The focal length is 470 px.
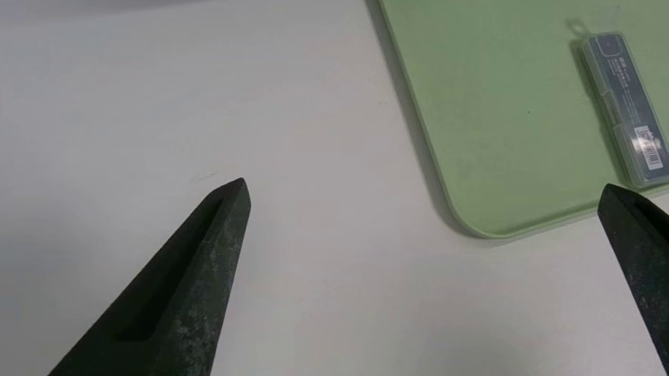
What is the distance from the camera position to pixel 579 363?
29.5 cm

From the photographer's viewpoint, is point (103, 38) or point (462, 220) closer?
point (462, 220)

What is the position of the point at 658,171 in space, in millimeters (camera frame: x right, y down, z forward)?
(238, -12, 321)

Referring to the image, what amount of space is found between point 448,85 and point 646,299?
0.271 metres

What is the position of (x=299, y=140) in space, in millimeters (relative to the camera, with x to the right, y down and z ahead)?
(-23, -32, 327)

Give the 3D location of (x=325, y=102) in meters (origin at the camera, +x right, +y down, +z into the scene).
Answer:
(-0.005, -0.059, 0.336)

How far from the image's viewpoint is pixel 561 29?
0.368m

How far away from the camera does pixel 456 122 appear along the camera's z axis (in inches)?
13.27

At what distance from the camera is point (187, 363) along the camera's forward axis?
0.082m

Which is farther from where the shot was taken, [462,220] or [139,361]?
[462,220]

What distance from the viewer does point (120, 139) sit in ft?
1.045

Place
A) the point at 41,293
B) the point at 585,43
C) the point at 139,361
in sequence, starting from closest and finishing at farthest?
1. the point at 139,361
2. the point at 41,293
3. the point at 585,43

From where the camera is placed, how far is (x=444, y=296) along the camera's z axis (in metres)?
0.302

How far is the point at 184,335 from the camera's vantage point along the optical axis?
0.081 meters

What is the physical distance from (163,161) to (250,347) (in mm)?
130

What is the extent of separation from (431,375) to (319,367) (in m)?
0.071

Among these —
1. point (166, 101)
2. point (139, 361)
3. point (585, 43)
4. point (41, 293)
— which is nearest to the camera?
point (139, 361)

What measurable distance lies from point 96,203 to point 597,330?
33.9 centimetres

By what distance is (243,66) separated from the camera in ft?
1.115

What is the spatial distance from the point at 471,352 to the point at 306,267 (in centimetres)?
12.0

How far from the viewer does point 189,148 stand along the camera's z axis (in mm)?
320

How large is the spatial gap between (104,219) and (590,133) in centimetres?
34.3
